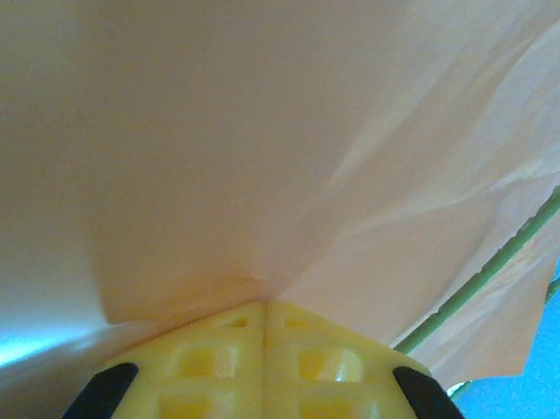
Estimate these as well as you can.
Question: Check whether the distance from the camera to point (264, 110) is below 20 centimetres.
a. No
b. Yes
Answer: b

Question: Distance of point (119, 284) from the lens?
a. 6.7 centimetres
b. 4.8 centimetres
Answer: a

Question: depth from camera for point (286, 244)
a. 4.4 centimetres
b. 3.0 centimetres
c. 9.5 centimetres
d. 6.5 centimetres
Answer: c

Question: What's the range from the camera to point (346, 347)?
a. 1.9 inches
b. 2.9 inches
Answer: b

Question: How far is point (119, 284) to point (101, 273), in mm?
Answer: 4 millimetres

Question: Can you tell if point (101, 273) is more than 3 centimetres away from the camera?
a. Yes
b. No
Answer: a

